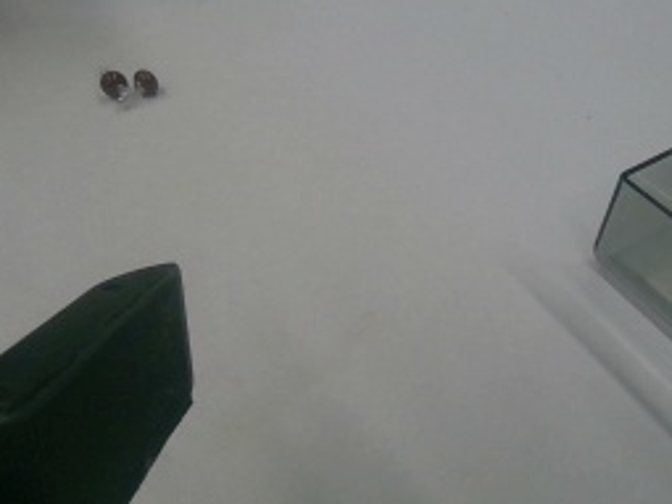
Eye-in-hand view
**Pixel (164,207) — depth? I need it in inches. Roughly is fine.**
9

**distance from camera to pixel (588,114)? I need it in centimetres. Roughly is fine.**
26

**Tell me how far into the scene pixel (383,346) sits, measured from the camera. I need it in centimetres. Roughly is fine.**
18

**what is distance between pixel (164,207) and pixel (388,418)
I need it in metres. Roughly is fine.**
0.12

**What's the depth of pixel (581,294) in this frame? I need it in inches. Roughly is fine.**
7

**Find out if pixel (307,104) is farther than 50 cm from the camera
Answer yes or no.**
no

